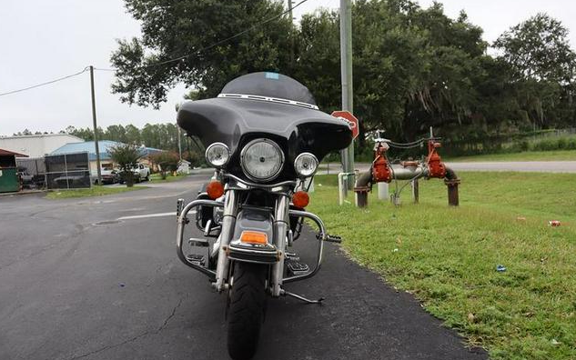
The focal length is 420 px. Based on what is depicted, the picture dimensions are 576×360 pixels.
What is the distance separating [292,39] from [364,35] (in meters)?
3.19

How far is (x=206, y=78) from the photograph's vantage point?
719 inches

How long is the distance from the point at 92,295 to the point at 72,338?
105 centimetres

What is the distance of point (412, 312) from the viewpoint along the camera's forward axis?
3.37 metres

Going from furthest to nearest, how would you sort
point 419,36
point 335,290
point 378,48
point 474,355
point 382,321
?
point 419,36 > point 378,48 > point 335,290 > point 382,321 > point 474,355

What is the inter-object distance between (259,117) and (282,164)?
47 centimetres

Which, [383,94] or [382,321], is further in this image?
[383,94]

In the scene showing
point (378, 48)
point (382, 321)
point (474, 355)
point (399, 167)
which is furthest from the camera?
point (378, 48)

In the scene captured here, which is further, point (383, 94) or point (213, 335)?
point (383, 94)

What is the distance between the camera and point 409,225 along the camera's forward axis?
6400 millimetres

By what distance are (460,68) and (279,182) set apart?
3407 cm

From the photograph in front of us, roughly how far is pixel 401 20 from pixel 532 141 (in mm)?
13422

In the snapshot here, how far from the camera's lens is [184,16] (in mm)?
16895

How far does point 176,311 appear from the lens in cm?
365

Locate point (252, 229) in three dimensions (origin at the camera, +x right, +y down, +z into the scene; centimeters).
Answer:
(-24, 33, 279)

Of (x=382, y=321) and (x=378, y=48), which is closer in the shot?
(x=382, y=321)

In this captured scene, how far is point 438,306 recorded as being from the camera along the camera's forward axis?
3396 millimetres

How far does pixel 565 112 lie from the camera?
4413 cm

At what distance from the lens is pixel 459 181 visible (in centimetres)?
863

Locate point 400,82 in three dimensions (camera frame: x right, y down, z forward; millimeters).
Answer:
(5284, -4580, 19553)

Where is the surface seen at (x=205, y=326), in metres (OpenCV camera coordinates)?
(-0.65, 1.15, 3.29)

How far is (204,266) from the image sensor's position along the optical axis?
3.53m

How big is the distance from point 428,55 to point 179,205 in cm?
2385
